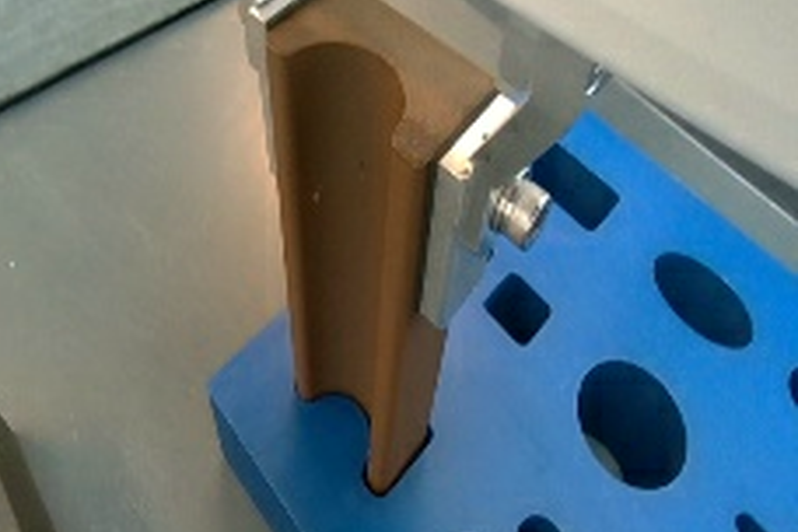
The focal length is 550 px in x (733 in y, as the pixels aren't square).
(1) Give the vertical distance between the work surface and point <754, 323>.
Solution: Its height is 5.1 centimeters.
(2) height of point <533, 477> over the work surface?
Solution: It's 5.1 centimeters up.
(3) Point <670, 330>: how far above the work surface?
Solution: It's 5.0 centimeters up.
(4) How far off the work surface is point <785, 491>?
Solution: It's 5.1 centimeters up.
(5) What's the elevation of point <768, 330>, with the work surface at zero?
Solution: Its height is 5.1 centimeters.
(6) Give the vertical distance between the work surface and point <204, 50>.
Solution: It's 0.0 centimeters up.
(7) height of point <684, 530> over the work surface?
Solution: It's 5.1 centimeters up.
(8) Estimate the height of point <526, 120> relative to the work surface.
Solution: It's 17.2 centimeters up.
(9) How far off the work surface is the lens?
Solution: The camera is at 23.4 centimeters.
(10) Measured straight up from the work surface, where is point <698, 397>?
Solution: Its height is 5.1 centimeters.
